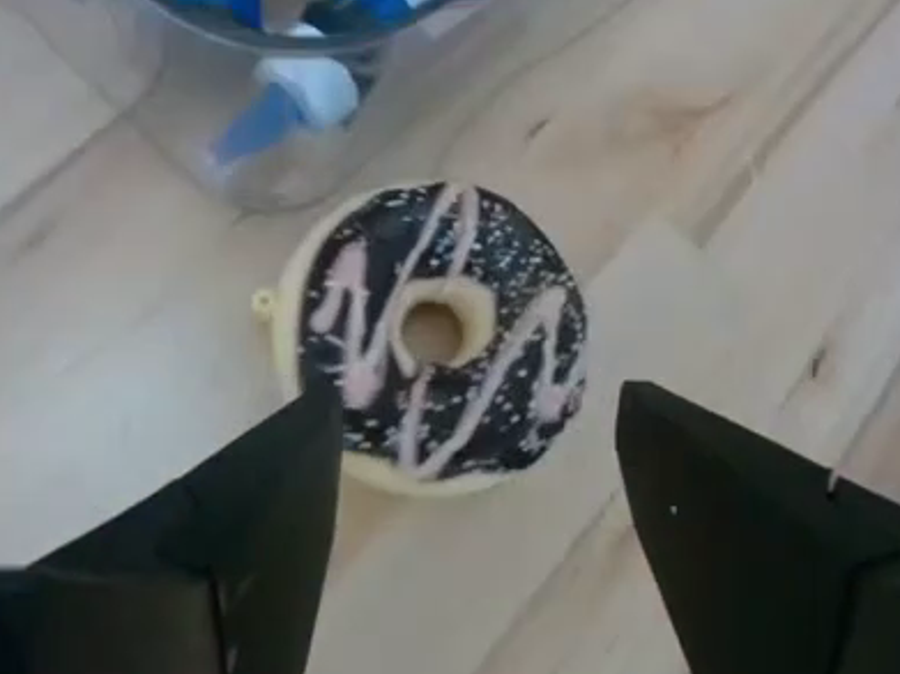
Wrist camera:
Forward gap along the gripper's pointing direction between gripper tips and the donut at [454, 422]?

It's 0.061 meters.

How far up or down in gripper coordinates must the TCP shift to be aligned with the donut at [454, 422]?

It's 0.037 meters down in the gripper's frame.

